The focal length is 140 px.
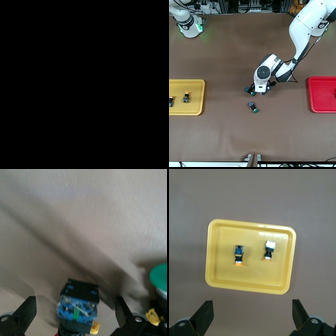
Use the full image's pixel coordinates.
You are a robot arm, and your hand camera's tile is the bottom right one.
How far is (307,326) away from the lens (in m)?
0.10

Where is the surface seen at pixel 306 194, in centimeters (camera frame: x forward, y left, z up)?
(49.4, -20.6, 22.1)

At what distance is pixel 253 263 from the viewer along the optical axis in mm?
544

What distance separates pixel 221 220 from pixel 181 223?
176 mm

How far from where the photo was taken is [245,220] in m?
0.53

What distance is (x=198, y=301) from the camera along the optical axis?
1.919ft

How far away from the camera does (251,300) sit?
22.04 inches

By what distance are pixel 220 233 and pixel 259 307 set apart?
344 millimetres

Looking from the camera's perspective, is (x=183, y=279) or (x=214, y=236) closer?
(x=214, y=236)

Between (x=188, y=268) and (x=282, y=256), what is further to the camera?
(x=188, y=268)

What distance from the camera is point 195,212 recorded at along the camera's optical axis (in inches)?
21.51

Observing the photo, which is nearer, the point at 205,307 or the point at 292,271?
the point at 205,307

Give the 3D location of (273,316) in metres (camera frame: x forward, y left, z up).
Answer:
(0.557, -0.090, -0.270)

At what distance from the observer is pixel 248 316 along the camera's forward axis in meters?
0.57

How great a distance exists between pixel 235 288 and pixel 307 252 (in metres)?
0.31

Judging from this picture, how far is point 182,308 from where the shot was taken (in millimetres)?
595

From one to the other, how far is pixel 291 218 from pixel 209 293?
0.45 metres
